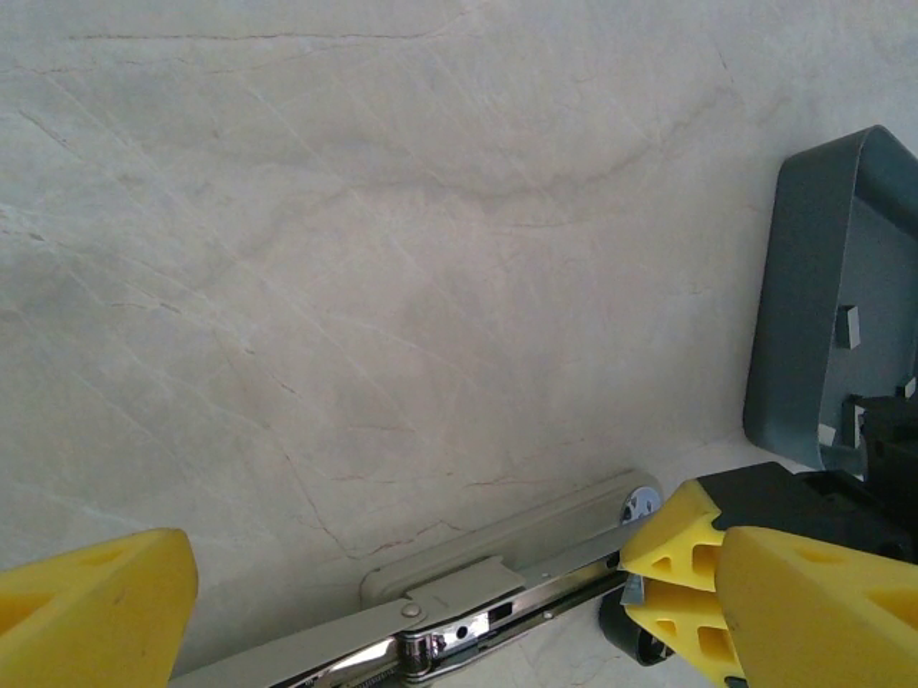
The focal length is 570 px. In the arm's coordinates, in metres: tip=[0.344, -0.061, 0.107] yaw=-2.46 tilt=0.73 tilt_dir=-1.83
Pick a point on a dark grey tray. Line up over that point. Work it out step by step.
Dark grey tray: at (818, 287)
Where the gripper would land: (276, 455)
Error right in the image ≈ 0.267 m
Error up in the image ≈ 0.053 m
Image right, in the arm's axes = (cos(yaw), sin(yaw)) = (cos(-2.46), sin(-2.46)) = (-0.777, -0.630)
Image up, in the arm's axes = (-sin(yaw), cos(yaw)) = (0.630, -0.777)
Move = error right × image right + error up × image up = 0.267 × (-0.777, -0.630) + 0.053 × (0.630, -0.777) = (-0.174, -0.209) m
New position = tip + move = (0.344, -0.061) + (-0.174, -0.209) = (0.170, -0.270) m
Length of the move = √((-0.174)² + (-0.209)²) = 0.272 m
Lined up before moving (within 0.02 m)? 0.272 ≥ 0.02, so no
